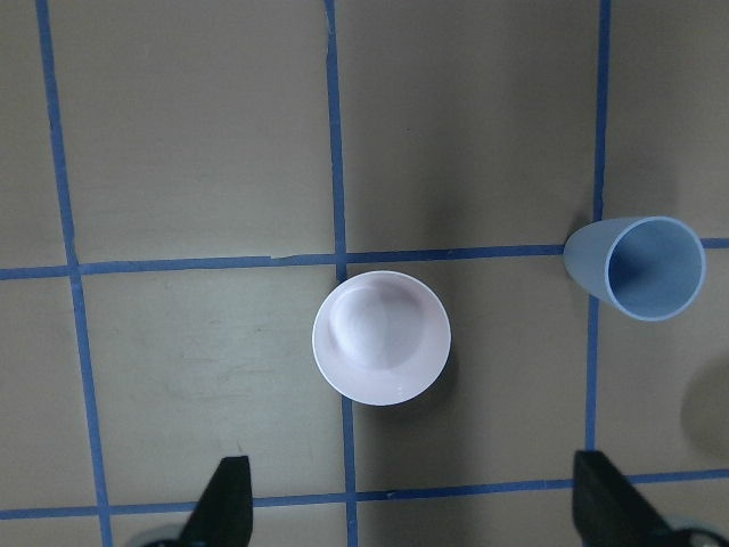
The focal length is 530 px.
Relative to my fingertips, how far to the side is the cup at pixel (641, 264)?
right by 22.5 cm
From what the wrist cam shows, up or down to be dead-on the cup at pixel (641, 264)?
up
Range to the cup at pixel (641, 264)?
around 46.3 cm
